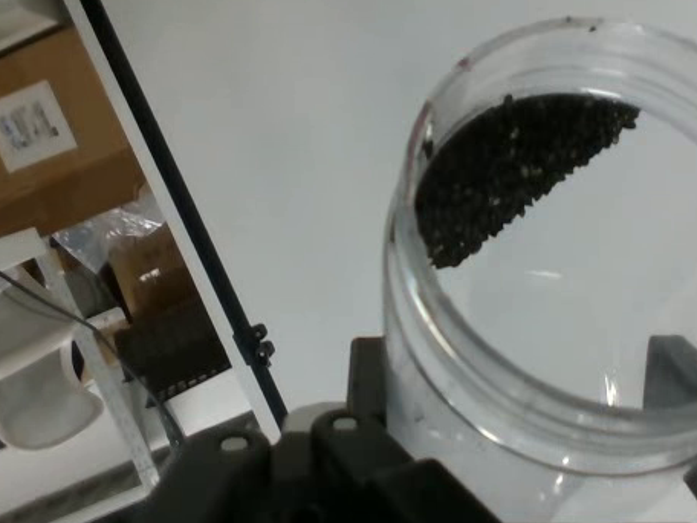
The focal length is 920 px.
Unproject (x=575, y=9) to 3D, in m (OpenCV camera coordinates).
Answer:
(0.237, -0.263, 0.965)

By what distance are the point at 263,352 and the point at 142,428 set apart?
1977 millimetres

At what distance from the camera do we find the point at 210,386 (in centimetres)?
196.5

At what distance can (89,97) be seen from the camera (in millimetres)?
1253

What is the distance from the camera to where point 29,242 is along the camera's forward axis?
1089 mm

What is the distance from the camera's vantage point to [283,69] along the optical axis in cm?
103.5

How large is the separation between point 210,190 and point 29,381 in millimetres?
1287

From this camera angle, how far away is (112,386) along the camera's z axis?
241.2cm

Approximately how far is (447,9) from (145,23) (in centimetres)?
33.7

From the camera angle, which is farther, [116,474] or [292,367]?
[116,474]

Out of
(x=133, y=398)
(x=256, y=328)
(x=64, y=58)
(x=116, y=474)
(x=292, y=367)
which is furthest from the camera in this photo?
(x=116, y=474)

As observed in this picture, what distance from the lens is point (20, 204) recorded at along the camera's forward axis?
1.282 meters

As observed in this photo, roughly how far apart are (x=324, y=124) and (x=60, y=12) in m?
0.437

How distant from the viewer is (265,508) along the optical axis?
13.8 centimetres

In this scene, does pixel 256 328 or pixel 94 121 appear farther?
pixel 94 121

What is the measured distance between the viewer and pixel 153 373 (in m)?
1.773

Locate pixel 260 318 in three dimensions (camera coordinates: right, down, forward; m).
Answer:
(-0.106, 0.069, 1.118)

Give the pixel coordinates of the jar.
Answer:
(607, 251)
